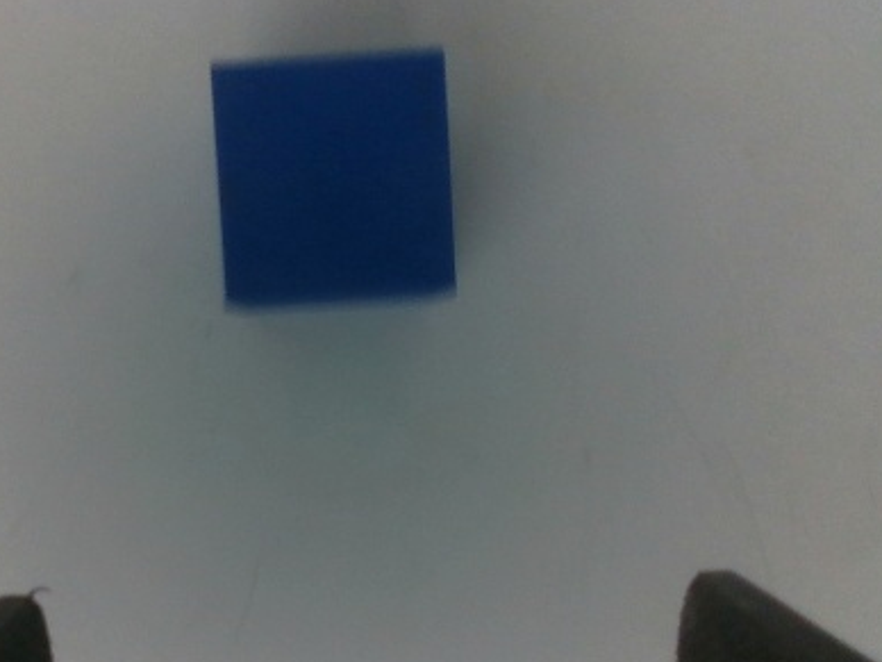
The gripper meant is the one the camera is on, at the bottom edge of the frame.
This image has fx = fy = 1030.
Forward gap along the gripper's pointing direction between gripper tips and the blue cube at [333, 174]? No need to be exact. about 5 inches
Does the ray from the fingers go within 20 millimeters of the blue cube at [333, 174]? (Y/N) N
